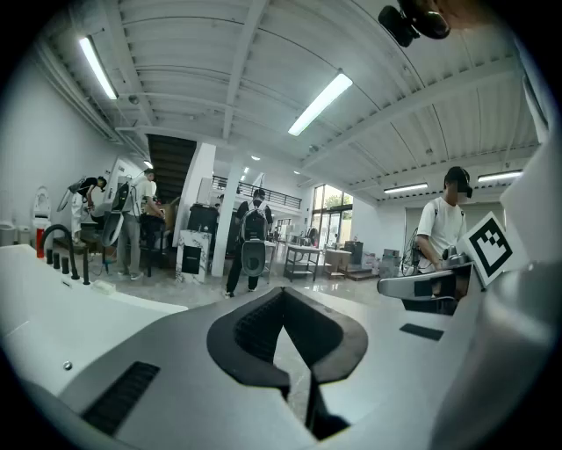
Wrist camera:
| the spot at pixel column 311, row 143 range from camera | 3.62 m |
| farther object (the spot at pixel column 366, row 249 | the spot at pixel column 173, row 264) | the spot at pixel column 366, row 249 |
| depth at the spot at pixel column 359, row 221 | 7.00 m |
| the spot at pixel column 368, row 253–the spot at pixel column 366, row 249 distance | 0.35 m |
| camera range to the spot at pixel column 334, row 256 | 5.06 m |
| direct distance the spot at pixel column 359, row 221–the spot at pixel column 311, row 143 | 5.40 m |
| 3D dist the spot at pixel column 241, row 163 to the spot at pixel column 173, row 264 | 3.42 m |
